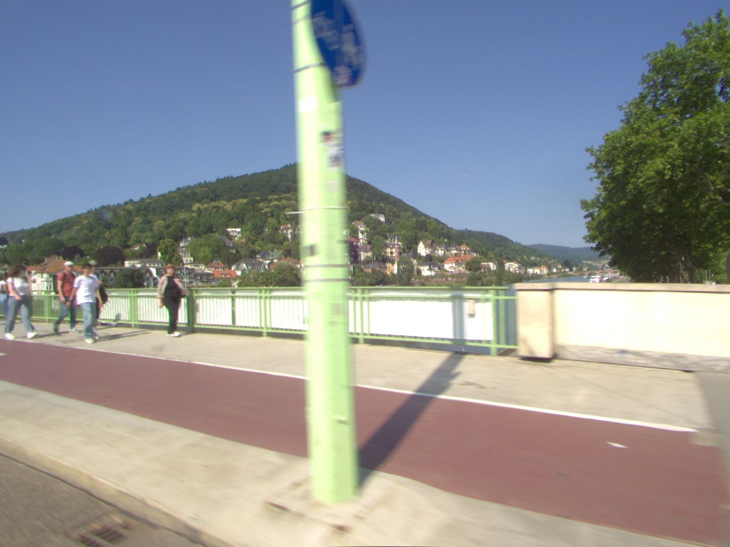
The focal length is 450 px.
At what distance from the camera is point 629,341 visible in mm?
6174

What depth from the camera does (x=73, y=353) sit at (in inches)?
332

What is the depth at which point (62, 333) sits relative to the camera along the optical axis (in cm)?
1121

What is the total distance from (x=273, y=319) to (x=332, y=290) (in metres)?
7.26

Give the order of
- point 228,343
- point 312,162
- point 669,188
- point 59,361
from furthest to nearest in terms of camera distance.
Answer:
1. point 669,188
2. point 228,343
3. point 59,361
4. point 312,162

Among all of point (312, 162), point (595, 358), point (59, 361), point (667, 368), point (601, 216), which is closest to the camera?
point (312, 162)

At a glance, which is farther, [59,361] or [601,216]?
[601,216]

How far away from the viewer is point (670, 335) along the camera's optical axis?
232 inches

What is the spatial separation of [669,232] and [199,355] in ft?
116

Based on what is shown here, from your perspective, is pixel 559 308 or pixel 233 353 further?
pixel 233 353

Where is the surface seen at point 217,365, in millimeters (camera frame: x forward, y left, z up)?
(6813, 2207, -1339)

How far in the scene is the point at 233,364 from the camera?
685cm

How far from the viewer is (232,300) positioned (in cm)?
1047

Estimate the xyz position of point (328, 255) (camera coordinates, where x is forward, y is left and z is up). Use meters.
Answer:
(2.76, 0.22, 0.11)

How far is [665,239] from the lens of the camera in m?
35.2

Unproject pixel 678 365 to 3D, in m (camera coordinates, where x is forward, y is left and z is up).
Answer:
(5.82, -4.21, -1.19)

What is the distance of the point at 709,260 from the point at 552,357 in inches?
1482

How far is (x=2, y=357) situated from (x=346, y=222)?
27.6ft

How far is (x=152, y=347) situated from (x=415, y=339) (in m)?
5.03

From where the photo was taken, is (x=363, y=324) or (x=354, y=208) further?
(x=363, y=324)

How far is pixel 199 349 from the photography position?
325 inches

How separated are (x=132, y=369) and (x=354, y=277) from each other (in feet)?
17.4

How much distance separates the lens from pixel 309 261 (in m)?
2.79
